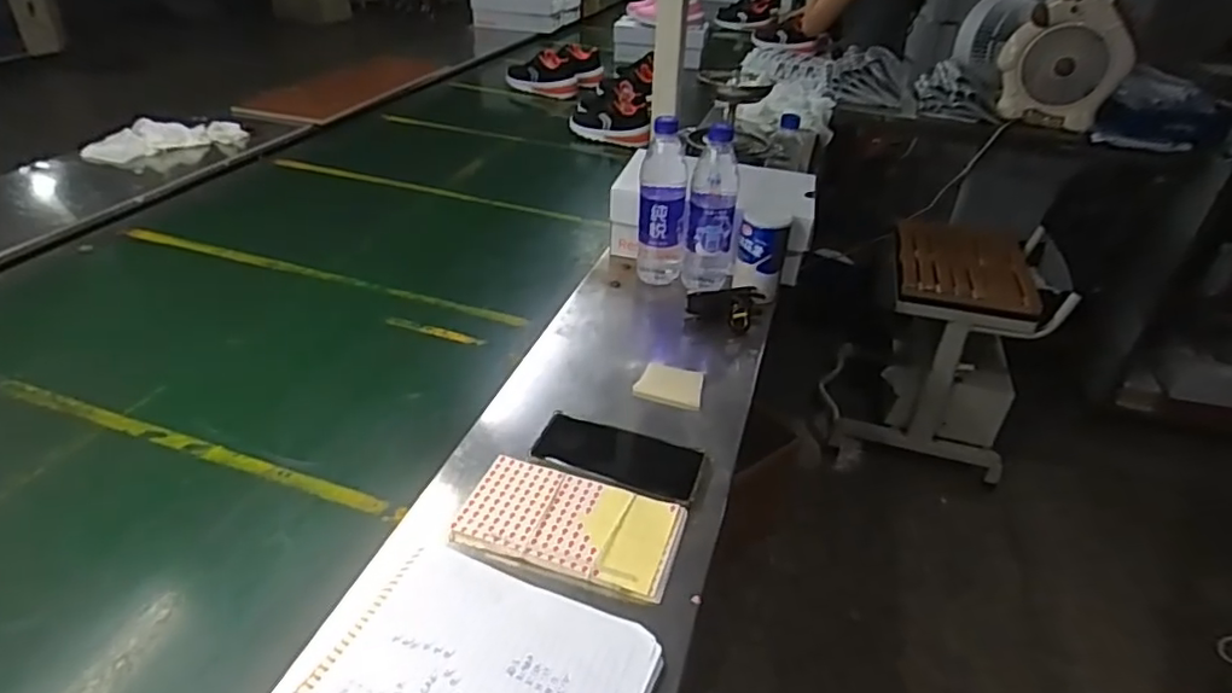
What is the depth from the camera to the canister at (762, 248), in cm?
92.7
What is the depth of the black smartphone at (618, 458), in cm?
68.1
